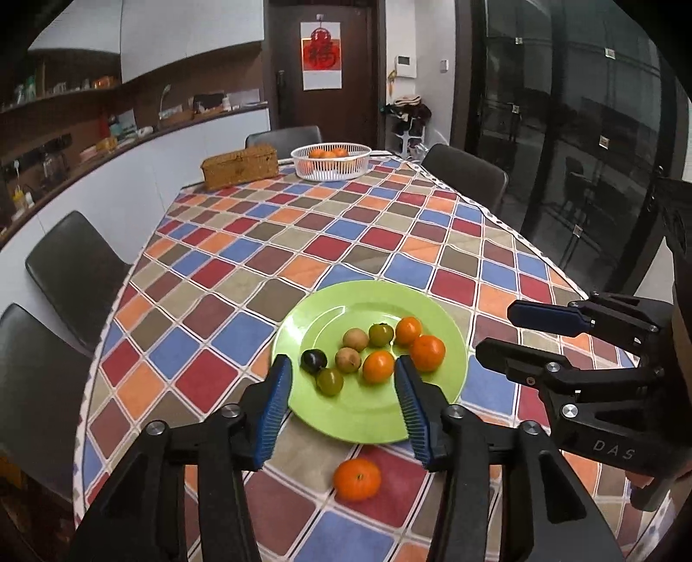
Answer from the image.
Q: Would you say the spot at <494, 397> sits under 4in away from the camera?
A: no
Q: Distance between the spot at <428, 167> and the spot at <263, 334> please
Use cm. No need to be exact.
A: Around 80cm.
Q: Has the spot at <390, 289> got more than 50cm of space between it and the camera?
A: no
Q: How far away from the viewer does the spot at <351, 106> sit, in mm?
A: 1916mm, roughly.
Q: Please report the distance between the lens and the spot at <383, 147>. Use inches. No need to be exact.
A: Somewhere near 82in.
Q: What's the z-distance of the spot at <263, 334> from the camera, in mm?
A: It's about 328mm away.
